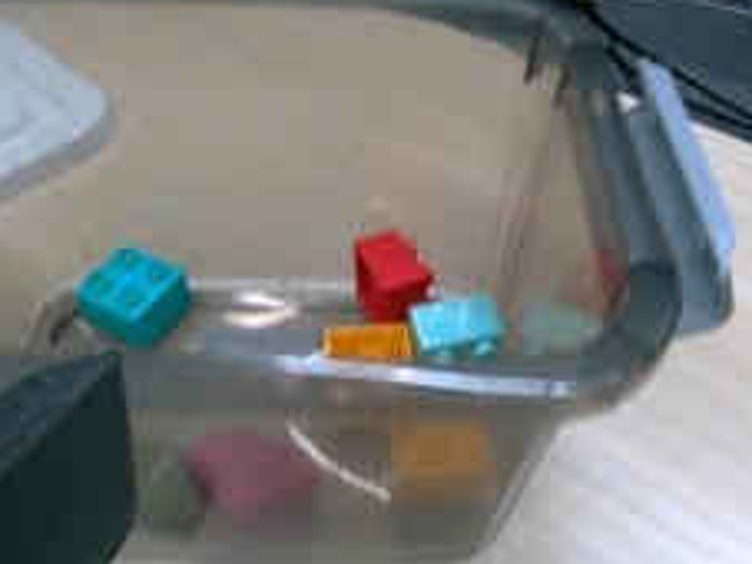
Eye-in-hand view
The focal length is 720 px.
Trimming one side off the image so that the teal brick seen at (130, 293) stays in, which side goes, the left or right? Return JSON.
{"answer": "right"}
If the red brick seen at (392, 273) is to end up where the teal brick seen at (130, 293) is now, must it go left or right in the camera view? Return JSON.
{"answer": "left"}
